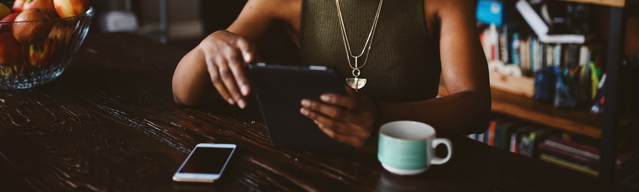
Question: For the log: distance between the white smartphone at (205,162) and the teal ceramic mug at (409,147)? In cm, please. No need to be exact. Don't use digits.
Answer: thirty-three centimetres

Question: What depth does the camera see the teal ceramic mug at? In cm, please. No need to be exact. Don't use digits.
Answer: seventy-six centimetres

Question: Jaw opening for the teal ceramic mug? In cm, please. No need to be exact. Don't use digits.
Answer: eleven centimetres

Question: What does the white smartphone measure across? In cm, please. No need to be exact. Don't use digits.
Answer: six centimetres

